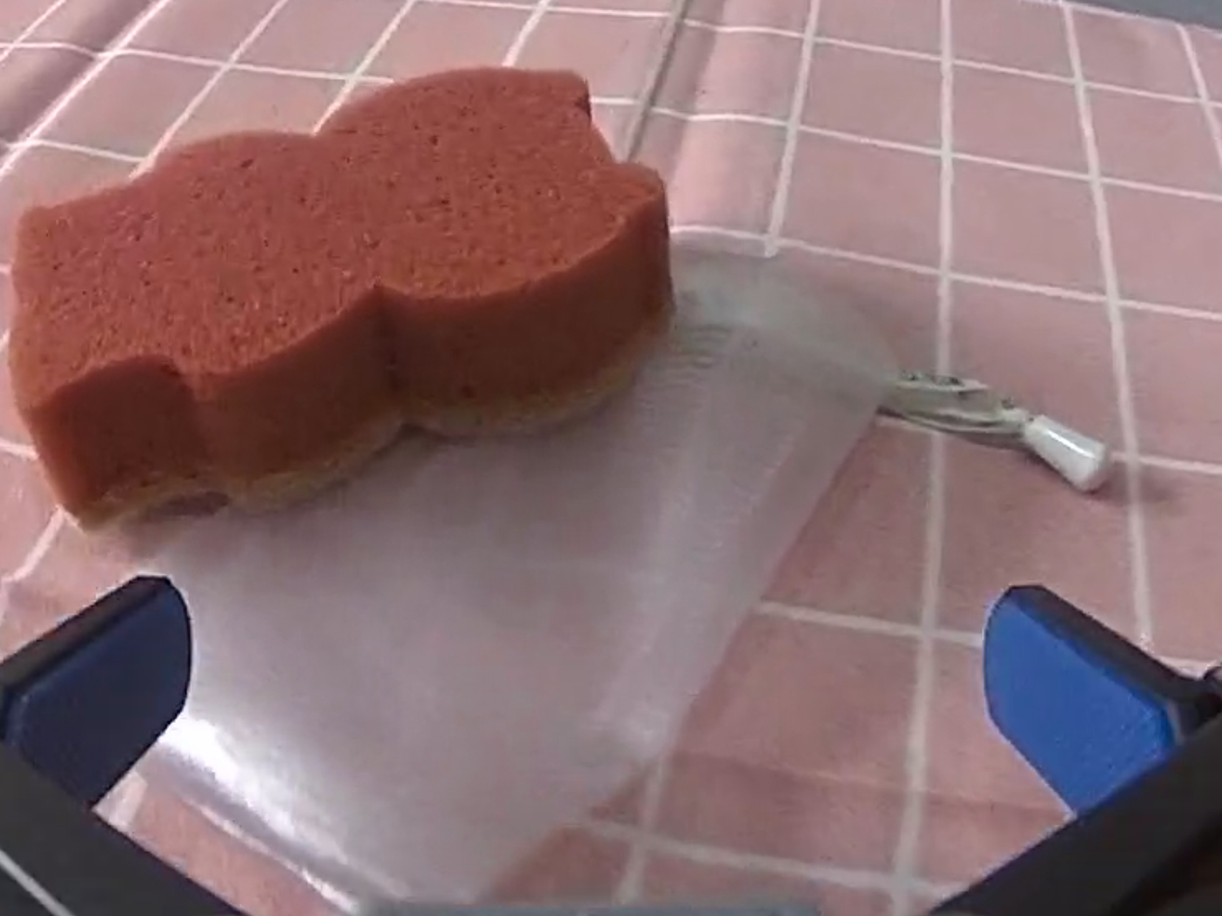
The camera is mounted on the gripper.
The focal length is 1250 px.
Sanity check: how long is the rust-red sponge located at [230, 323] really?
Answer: 11.3 centimetres
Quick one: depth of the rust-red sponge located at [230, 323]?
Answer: 19.2 centimetres
